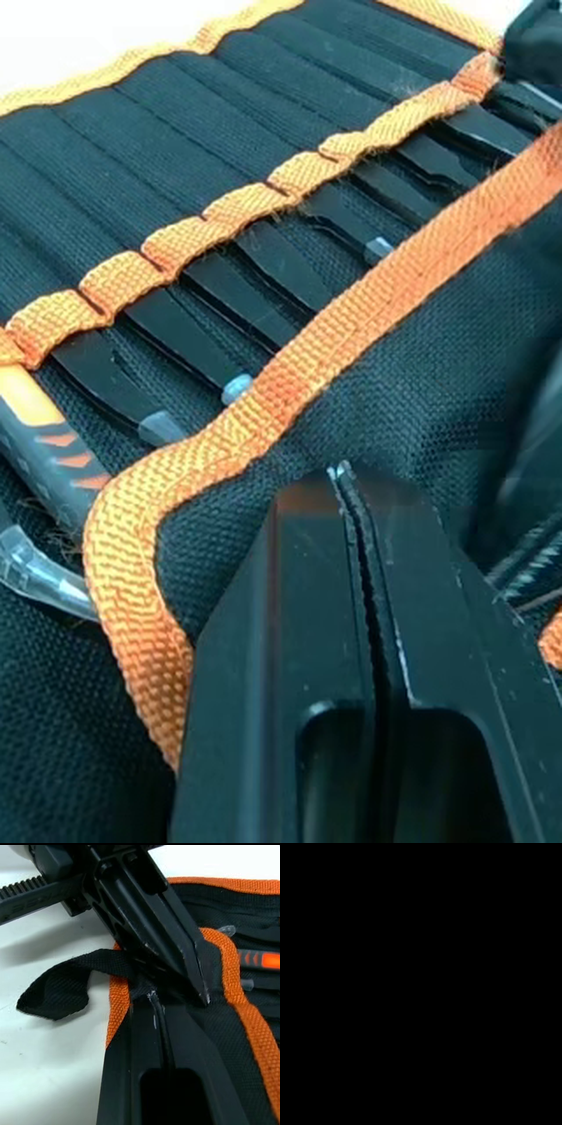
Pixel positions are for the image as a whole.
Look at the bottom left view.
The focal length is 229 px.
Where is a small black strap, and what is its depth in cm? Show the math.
Position in the image: (59, 991)
Endpoints: (25, 1013), (123, 954)
Apparent size = √((123 − 25)² + (1013 − 954)²) = 114 px
Actual size ≈ 5.0 cm
Depth = focal length × actual size ÷ apparent size = 229 × 5.0 ÷ 114 = 10.0 cm
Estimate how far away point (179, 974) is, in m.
0.094
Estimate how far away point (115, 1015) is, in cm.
9.9
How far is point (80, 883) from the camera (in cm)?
10.0
